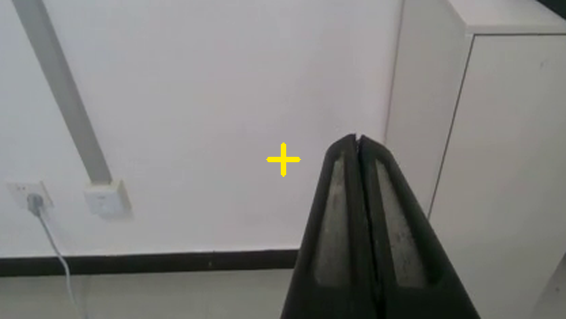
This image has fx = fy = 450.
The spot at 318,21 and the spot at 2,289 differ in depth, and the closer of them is the spot at 318,21.
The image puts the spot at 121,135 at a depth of 91.0 cm.
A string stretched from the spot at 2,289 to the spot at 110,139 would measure 59.0 cm.
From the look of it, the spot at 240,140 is 91.7 cm from the camera.
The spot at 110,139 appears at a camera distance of 91.8 cm.
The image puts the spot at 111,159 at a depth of 95.2 cm.
